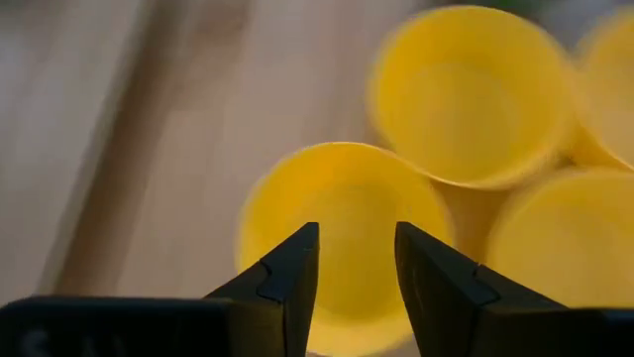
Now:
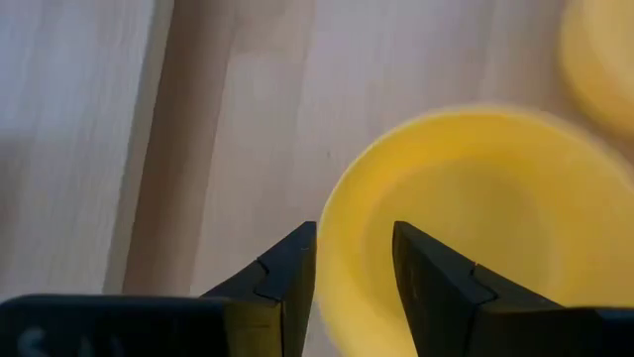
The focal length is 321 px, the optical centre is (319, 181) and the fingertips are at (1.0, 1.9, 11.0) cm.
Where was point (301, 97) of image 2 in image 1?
[217, 143]
